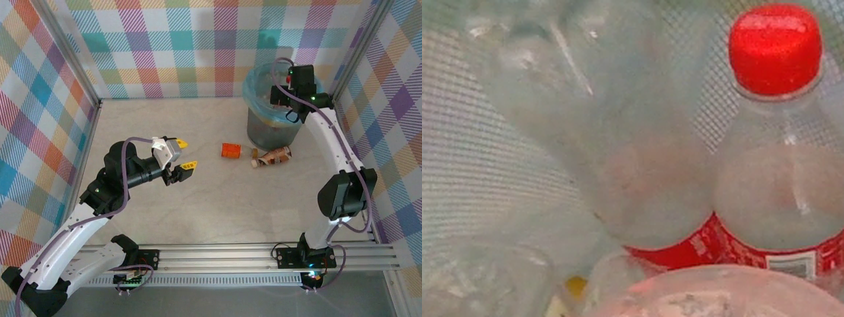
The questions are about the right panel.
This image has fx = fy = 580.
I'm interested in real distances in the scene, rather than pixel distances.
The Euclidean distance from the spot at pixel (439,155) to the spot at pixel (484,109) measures 2.4 centimeters.
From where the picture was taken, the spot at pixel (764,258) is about 22.3 centimeters away.
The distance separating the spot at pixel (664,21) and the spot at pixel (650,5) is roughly 0.9 centimeters.
